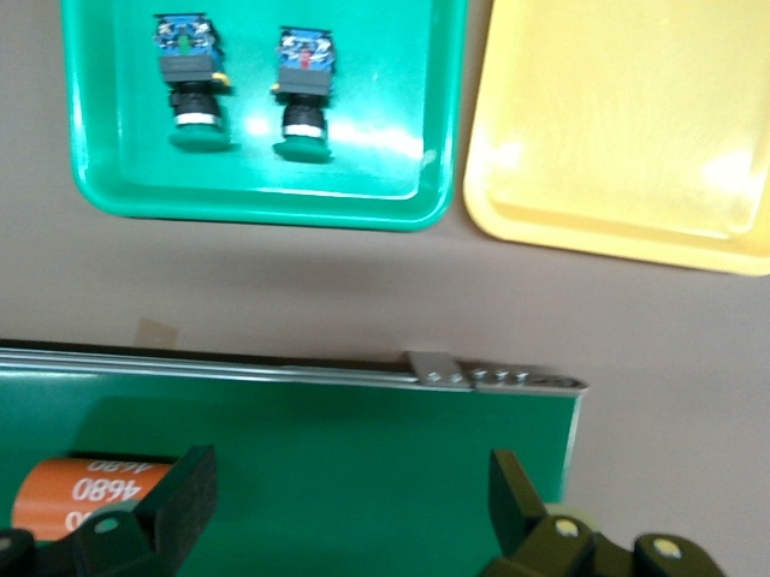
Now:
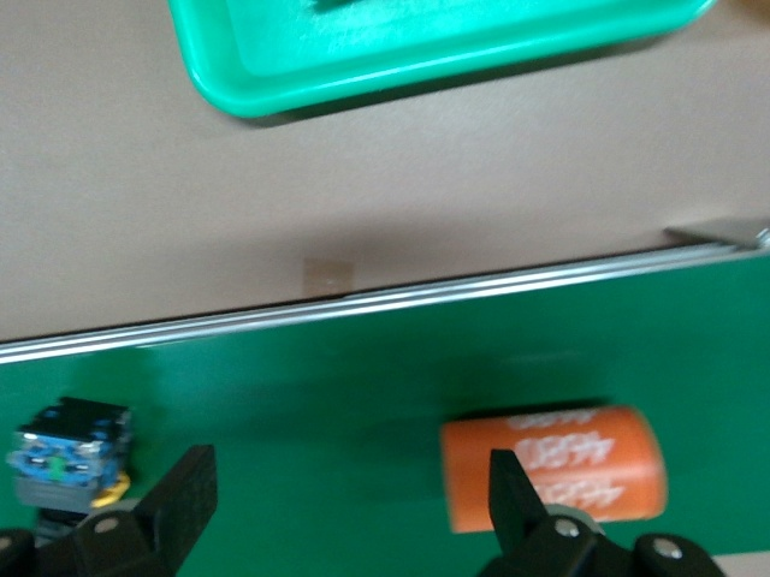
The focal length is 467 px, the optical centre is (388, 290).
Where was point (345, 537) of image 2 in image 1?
hidden
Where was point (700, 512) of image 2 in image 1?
[370, 553]
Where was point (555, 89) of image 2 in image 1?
[344, 243]
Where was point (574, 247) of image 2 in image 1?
[342, 351]
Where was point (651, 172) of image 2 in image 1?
[401, 312]
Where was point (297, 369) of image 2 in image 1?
[99, 407]
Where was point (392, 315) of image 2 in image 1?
[177, 382]
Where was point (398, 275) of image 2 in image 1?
[211, 346]
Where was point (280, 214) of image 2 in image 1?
[128, 282]
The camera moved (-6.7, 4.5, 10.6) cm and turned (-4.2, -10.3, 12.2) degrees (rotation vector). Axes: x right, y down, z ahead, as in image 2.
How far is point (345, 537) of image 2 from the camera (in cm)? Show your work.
In image 1: hidden, so can't triangulate
Depth by eye ≈ 23.1 cm
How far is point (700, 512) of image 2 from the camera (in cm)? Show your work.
In image 1: (370, 553)
Lens distortion: small
Corrected for the turn = (370, 553) rotated by (4.2, 10.3, -12.2) degrees = (505, 503)
Disparity in x = 505 − 700 = -195 px
Pixels from centre = 505 − 388 = 117 px
Depth = (focal length × move right − pixels from centre × move ahead) ÷ disparity = (467 × (-6.7) − 117 × 10.6) ÷ (-195) = (-3128.9 − 1240.2) ÷ (-195) = -4369.1 ÷ (-195) = 22.4 cm
